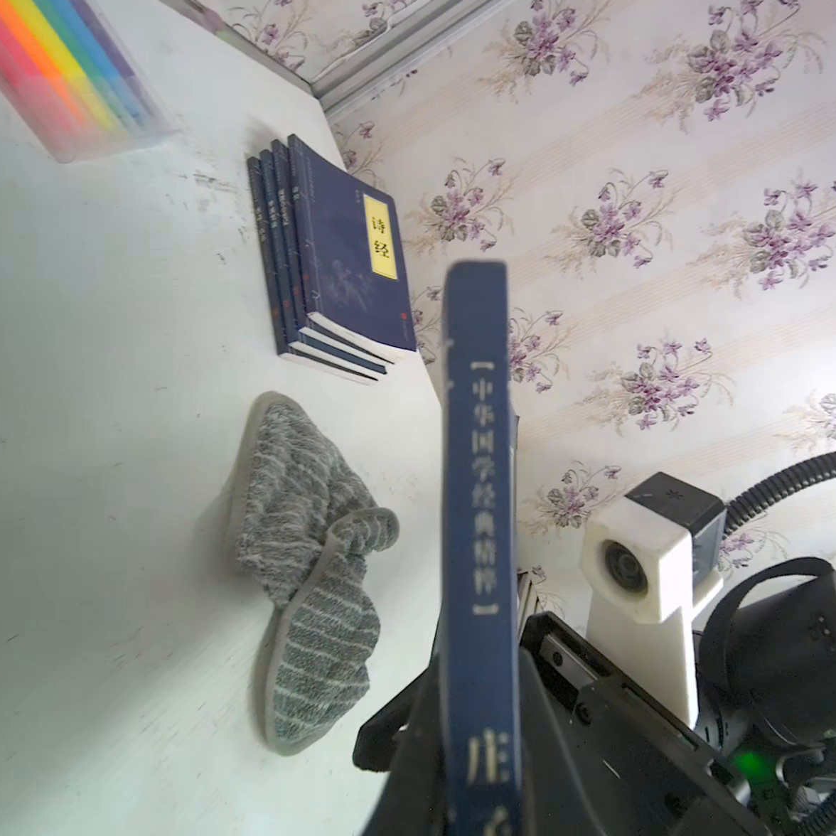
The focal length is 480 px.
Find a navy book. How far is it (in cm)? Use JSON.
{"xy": [479, 620], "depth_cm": 6.5}
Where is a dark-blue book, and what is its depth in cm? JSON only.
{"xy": [308, 348], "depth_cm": 41.3}
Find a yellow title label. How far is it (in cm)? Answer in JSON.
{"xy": [379, 221], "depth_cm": 51.4}
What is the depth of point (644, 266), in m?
0.66
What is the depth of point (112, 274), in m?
0.28
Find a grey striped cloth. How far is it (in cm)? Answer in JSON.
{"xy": [308, 523], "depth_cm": 34.7}
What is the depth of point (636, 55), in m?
0.61
